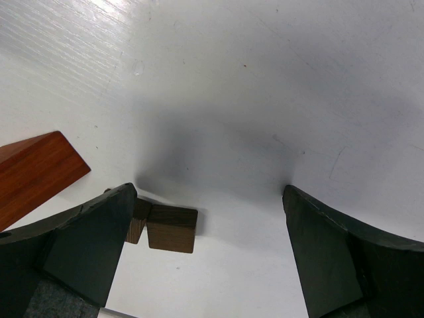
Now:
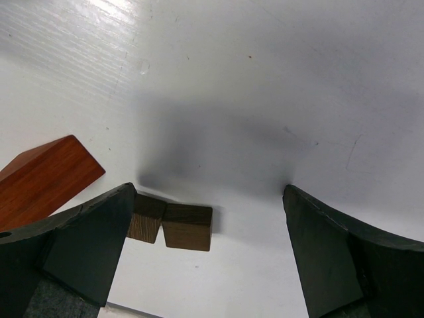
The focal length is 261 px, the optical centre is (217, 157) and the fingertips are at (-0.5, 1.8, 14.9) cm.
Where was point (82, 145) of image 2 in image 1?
[68, 142]
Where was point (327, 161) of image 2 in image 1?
[312, 170]
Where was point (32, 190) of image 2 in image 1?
[12, 186]
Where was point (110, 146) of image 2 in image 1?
[98, 145]
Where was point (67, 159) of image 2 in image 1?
[52, 155]
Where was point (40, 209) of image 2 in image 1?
[20, 206]
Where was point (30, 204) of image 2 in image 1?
[9, 200]
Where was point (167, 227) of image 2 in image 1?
[152, 228]
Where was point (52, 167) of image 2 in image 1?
[35, 163]
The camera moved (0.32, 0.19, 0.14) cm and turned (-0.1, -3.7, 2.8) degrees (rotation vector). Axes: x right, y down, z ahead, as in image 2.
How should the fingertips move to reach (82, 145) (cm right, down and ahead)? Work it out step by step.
Same point in image 1: (68, 142)
Lens distortion: small
With the camera's turn undone = (68, 142) rotated by (0.1, 3.7, -2.8) degrees = (89, 149)
Disparity in x = 89 − 82 = 7 px, too small to triangulate
Depth ≈ 14.2 cm
Right of the camera = (x − centre x) × depth ÷ focal length = (82 − 217) × 14.2 ÷ 261 = -7.3 cm
Down from the camera = (y − centre y) × depth ÷ focal length = (145 − 157) × 14.2 ÷ 261 = -0.7 cm
From the fingertips = (right, down, depth) − fingertips = (-7.3, -0.7, 14.2) − (-0.5, 1.8, 14.9) = (-6.8, -2.5, -0.7) cm
If I closed now, would that point be between the fingertips? no
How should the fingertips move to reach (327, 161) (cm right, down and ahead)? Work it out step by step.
Same point in image 1: (312, 170)
Lens distortion: small
With the camera's turn undone = (312, 170) rotated by (0.1, 3.7, -2.8) degrees = (332, 165)
Disparity in x = 332 − 327 = 5 px, too small to triangulate
Depth ≈ 13.3 cm
Right of the camera = (x − centre x) × depth ÷ focal length = (327 − 217) × 13.3 ÷ 261 = 5.6 cm
Down from the camera = (y − centre y) × depth ÷ focal length = (161 − 157) × 13.3 ÷ 261 = 0.2 cm
From the fingertips = (right, down, depth) − fingertips = (5.6, 0.2, 13.3) − (-0.5, 1.8, 14.9) = (6.1, -1.6, -1.6) cm
If I closed now, would that point be between the fingertips? no
